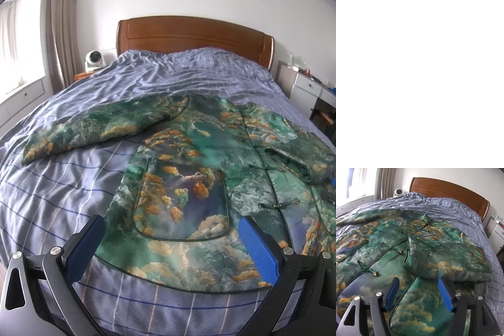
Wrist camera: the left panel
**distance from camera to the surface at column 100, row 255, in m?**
About 0.158 m from the camera.

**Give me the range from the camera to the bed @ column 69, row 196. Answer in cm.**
The bed @ column 69, row 196 sits about 24.7 cm away.

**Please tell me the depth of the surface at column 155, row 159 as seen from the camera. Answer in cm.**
Somewhere near 28.5 cm.

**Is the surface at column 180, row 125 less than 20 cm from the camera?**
No

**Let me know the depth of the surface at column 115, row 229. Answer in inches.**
About 7.4 in from the camera.

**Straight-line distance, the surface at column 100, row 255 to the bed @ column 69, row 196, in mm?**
Looks like 144 mm.

